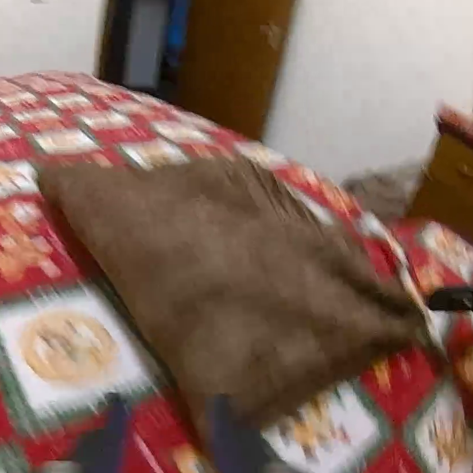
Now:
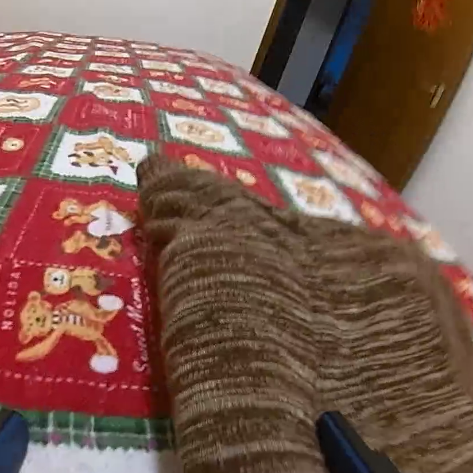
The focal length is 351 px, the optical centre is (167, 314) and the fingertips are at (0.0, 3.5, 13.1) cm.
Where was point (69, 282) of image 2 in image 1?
[15, 241]
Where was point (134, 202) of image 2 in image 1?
[35, 196]
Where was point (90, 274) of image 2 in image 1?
[24, 234]
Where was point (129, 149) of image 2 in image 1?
[18, 168]
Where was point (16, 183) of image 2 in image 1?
out of view
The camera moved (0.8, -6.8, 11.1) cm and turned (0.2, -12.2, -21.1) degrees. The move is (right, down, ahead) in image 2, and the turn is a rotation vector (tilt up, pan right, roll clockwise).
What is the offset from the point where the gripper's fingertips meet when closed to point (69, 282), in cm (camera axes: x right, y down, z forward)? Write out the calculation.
In image 1: (15, 241)
Lens distortion: too large to triangulate
Depth ≈ 15.1 cm
Right of the camera = (x - centre x) × depth / focal length = (69 - 167) × 15.1 / 351 = -4.2 cm
Down from the camera = (y - centre y) × depth / focal length = (282 - 314) × 15.1 / 351 = -1.4 cm
From the fingertips = (right, down, depth) - fingertips = (-4.2, -1.4, 15.1) - (0.0, 3.5, 13.1) = (-4.2, -4.9, 2.0) cm
If I closed now, would that point be between the fingertips? no
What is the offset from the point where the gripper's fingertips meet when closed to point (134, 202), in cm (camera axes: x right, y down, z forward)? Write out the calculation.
In image 1: (35, 196)
Lens distortion: too large to triangulate
Depth ≈ 20.7 cm
Right of the camera ≈ -2.0 cm
Down from the camera ≈ -6.9 cm
From the fingertips = (right, down, depth) - fingertips = (-2.0, -6.9, 20.7) - (0.0, 3.5, 13.1) = (-2.0, -10.4, 7.6) cm
If I closed now, would that point be between the fingertips? no
